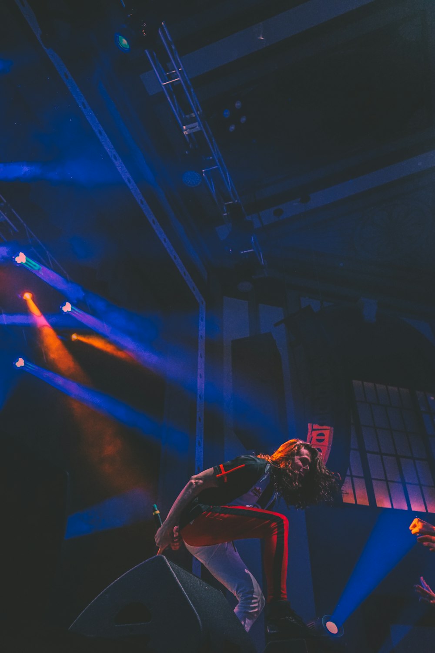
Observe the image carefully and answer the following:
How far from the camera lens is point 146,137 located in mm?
5461

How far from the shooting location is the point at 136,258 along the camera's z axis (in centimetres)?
579

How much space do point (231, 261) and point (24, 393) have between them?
12.2 feet

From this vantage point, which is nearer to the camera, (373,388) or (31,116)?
(31,116)

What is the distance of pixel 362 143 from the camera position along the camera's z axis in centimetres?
637

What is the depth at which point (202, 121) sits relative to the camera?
210 inches

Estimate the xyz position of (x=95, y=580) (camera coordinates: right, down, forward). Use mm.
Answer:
(-1166, 2425, 4262)

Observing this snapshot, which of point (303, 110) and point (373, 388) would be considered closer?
point (303, 110)

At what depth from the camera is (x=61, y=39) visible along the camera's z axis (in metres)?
3.64

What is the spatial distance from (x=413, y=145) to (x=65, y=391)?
234 inches

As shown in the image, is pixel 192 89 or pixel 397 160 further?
pixel 397 160

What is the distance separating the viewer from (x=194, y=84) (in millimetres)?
5500

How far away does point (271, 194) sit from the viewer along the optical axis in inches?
276

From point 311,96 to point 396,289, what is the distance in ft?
13.5

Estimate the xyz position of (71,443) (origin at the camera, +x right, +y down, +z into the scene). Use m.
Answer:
(-1.70, 1.37, 5.21)

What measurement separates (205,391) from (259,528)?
3.62 m

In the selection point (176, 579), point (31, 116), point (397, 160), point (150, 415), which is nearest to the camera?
point (176, 579)

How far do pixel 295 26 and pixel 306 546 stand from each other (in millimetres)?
5948

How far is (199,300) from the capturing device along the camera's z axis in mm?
6559

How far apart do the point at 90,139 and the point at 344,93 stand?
3321 millimetres

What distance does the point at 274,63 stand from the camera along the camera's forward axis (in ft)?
17.6

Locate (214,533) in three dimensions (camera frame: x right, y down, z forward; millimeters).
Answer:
(-17, 1076, 2324)

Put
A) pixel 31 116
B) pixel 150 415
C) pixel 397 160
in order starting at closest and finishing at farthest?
pixel 31 116 < pixel 150 415 < pixel 397 160
